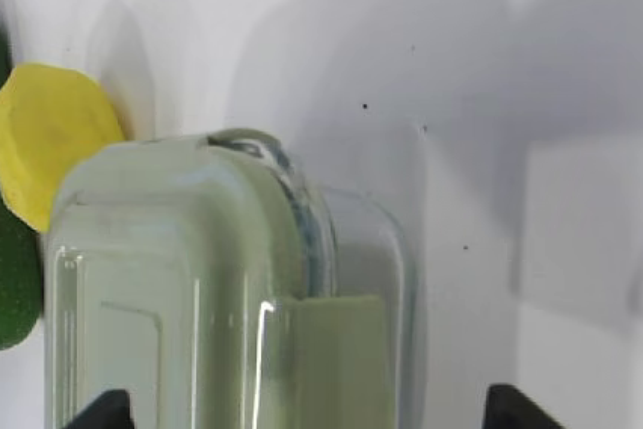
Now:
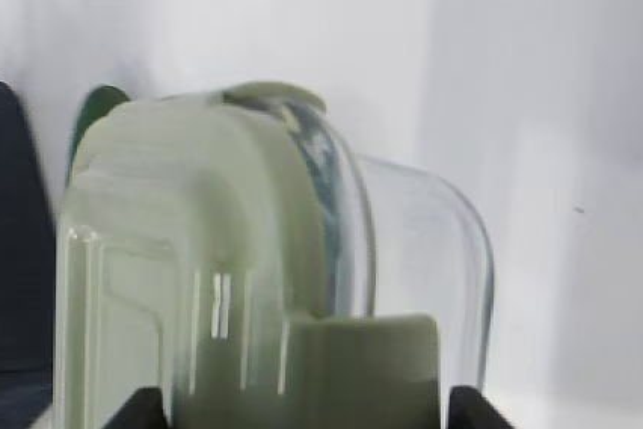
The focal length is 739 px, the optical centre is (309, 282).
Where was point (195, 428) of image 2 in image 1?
moved
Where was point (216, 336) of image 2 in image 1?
moved
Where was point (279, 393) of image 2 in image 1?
moved
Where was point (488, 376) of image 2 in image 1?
hidden
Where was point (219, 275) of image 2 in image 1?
moved
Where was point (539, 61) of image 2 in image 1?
out of view
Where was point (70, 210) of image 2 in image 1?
moved
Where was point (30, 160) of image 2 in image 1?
out of view
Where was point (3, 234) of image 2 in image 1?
out of view
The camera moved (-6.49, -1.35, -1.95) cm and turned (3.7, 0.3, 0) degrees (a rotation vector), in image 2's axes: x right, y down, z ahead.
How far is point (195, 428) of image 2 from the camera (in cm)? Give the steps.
Same point in image 1: it moved, so can't triangulate
Estimated depth: about 11.1 cm
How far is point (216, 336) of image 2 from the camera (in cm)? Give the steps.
Same point in image 1: it moved, so can't triangulate
Estimated depth: about 11.0 cm
